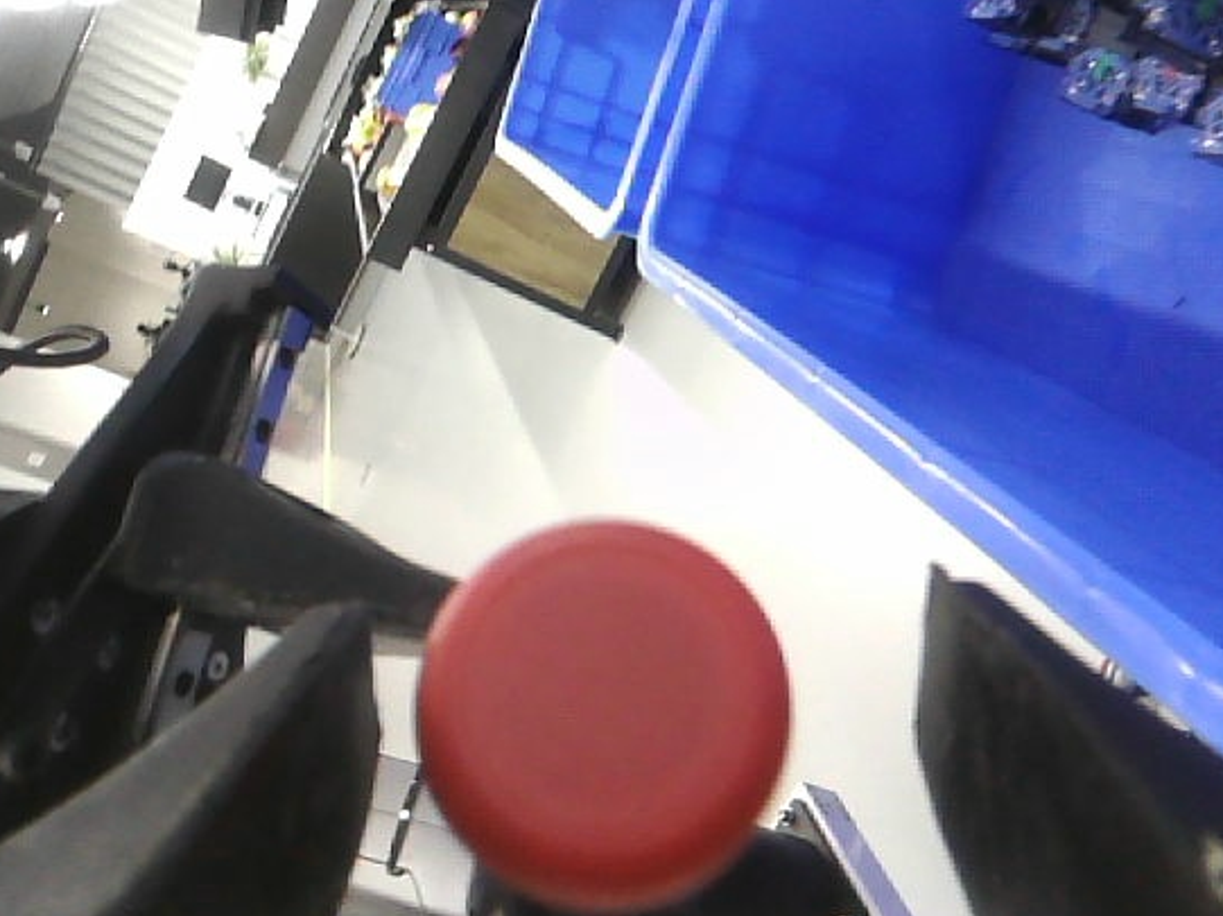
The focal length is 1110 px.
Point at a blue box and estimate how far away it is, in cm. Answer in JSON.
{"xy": [1079, 326], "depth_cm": 47.5}
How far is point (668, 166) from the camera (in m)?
0.524
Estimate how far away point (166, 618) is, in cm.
18.8
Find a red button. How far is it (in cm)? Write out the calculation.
Pixel: (609, 702)
Opposite edges: (419, 718), (787, 718)
Apparent span = 787 - 419 = 368 px
Real span ~ 3.6 cm
Distance from the camera = focal length * real span / apparent span = 1110 * 3.6 / 368 = 10.9 cm
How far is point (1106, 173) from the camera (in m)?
0.481
